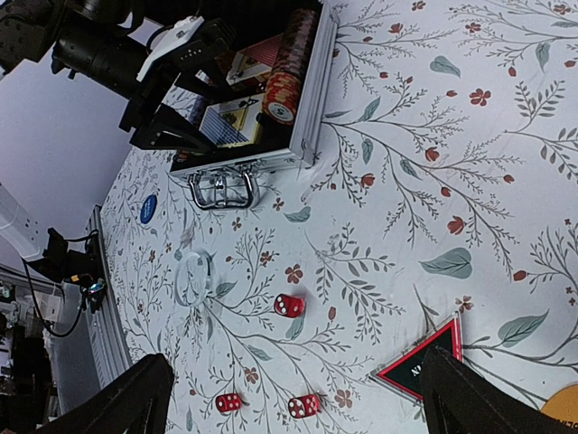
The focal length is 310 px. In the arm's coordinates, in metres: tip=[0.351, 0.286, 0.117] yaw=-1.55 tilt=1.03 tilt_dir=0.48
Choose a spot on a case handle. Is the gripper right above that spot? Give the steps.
Case handle: pixel (221, 188)
Where the gripper would land: (398, 355)
Offset right in the image ≈ -0.155 m
Offset up in the image ≈ 0.167 m
Image right, in the arm's axes = (cos(yaw), sin(yaw)) = (cos(-1.55), sin(-1.55)) = (0.021, -1.000)
Image up, in the arm's axes = (-sin(yaw), cos(yaw)) = (1.000, 0.021)
Move = offset right * image right + offset up * image up = -0.155 * (0.021, -1.000) + 0.167 * (1.000, 0.021) = (0.164, 0.159) m
Target = tip + move = (0.351, 0.286) + (0.164, 0.159) = (0.515, 0.445) m
Length of the move = sqrt(0.164^2 + 0.159^2) = 0.228 m
Lined up (within 0.02 m)? 0.228 >= 0.02, so no
